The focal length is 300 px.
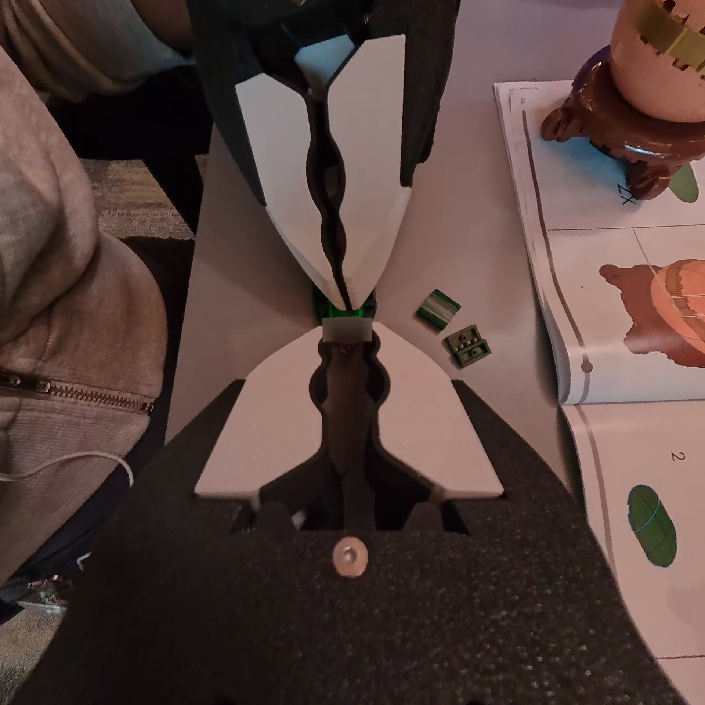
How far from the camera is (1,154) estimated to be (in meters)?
0.125

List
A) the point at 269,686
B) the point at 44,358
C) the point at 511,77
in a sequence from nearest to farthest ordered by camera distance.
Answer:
the point at 269,686
the point at 44,358
the point at 511,77

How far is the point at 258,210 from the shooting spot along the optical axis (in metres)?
0.171

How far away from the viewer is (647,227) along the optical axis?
15.9 centimetres

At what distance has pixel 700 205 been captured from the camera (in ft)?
0.527

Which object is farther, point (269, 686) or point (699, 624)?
point (699, 624)

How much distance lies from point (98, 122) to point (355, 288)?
0.951ft

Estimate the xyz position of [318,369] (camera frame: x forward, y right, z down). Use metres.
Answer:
(0.098, -0.011, 0.006)

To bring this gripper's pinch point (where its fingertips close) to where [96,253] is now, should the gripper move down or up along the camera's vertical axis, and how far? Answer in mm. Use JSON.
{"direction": "up", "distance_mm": 55}

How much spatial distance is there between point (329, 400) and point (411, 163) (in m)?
0.104

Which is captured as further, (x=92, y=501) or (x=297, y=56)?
(x=92, y=501)

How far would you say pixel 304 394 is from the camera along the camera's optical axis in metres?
0.088

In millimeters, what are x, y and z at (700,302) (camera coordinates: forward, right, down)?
(139, 164, -24)

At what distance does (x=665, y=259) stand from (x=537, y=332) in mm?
76

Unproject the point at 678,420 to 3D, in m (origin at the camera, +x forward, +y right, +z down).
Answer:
(0.134, 0.148, 0.031)

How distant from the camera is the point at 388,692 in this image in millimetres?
37

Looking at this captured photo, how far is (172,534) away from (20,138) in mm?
198

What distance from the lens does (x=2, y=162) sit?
12.0 cm

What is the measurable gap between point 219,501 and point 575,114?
23.5 cm

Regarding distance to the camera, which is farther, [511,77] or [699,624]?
[511,77]

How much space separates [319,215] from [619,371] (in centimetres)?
14.7

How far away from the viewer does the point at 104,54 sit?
0.625 ft

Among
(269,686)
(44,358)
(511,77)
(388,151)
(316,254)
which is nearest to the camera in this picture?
(269,686)

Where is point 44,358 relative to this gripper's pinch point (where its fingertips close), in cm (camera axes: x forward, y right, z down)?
(0.8, -15.6, 1.3)

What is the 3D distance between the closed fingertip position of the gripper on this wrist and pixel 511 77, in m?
0.198

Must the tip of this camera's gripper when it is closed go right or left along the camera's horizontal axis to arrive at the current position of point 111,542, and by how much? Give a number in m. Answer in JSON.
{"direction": "left", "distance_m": 0.043}

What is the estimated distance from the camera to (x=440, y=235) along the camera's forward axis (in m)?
0.163
